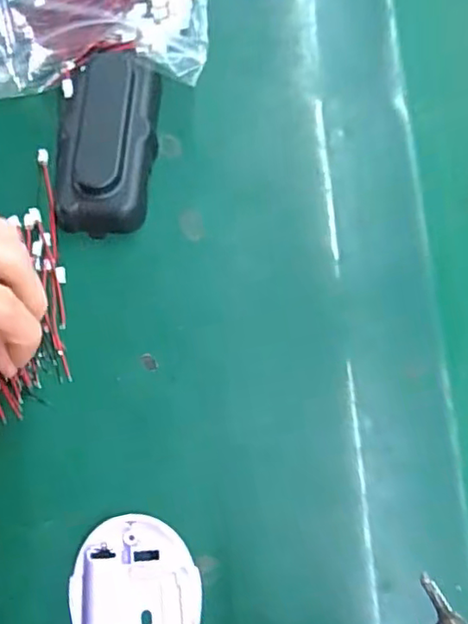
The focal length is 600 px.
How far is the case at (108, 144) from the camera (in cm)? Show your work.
Edge pixels: (114, 50), (99, 238)
Actual size ≈ 10.5 cm
Size in the image = √((114 − 99)² + (238 − 50)²) = 189 px
Depth = focal length × actual size ÷ size in the image = 600 × 10.5 ÷ 189 = 33.3 cm
